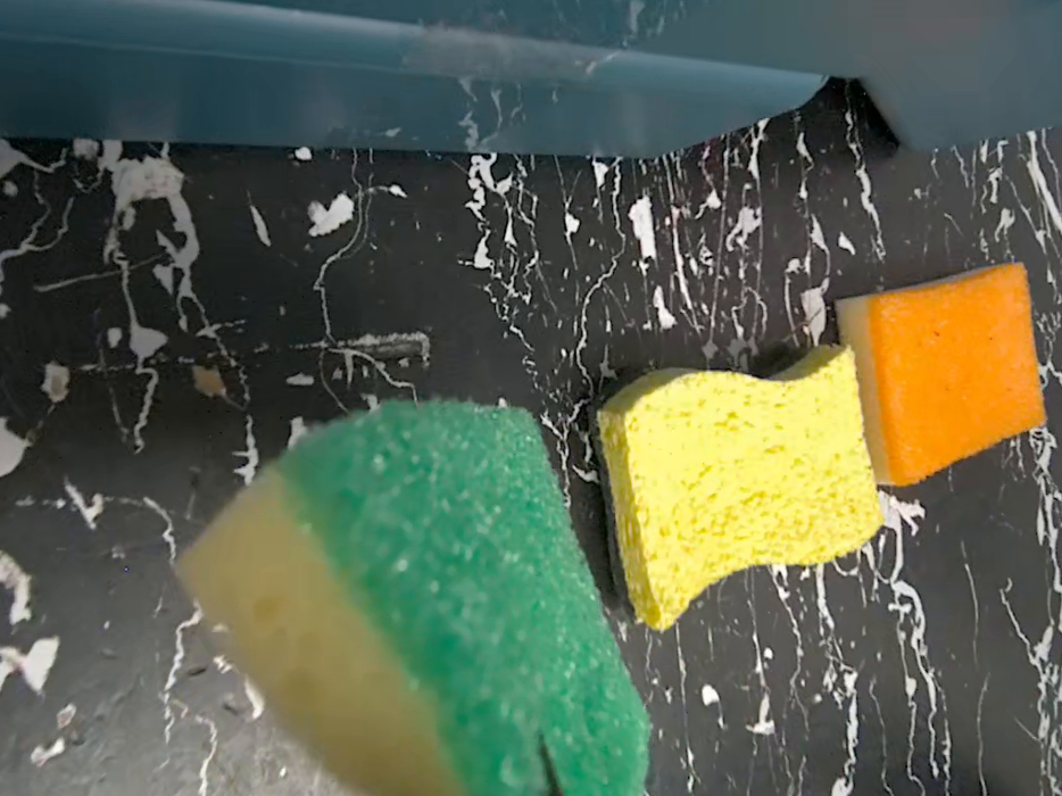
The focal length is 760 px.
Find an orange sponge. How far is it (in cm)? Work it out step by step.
Pixel: (943, 343)
Opposite edges: (929, 283), (967, 455)
Span in the image = √((967 - 929)² + (455 - 283)²) = 176 px
True span ≈ 6.9 cm
Distance from the camera = focal length × true span / span in the image = 760 × 6.9 / 176 = 29.8 cm
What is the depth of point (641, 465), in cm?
23.0
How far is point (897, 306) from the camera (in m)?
0.300
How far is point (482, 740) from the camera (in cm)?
7.5
